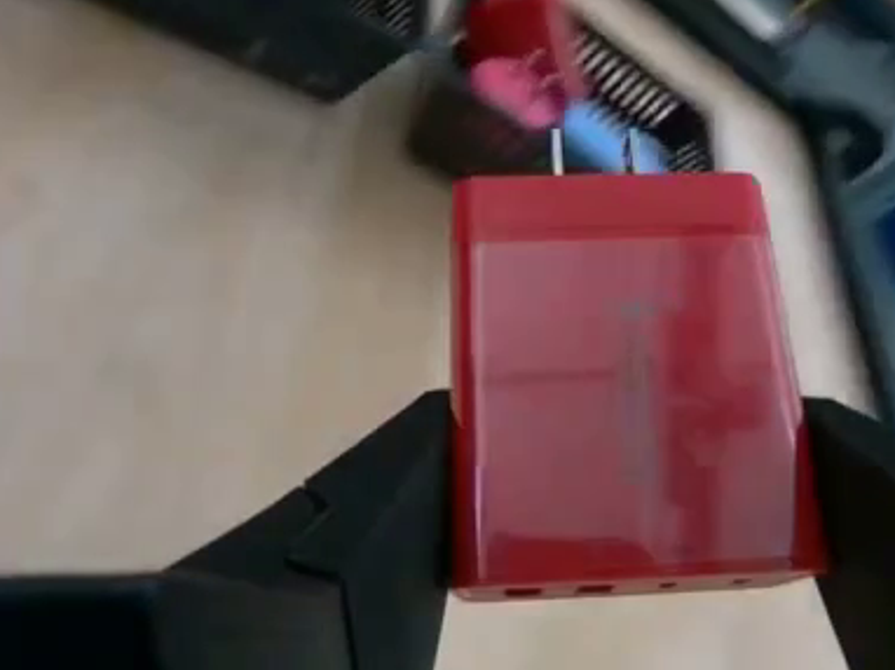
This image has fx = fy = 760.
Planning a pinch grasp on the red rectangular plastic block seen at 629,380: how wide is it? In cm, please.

Close to 4.3 cm.

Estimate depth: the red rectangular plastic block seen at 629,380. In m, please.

Close to 0.093 m.

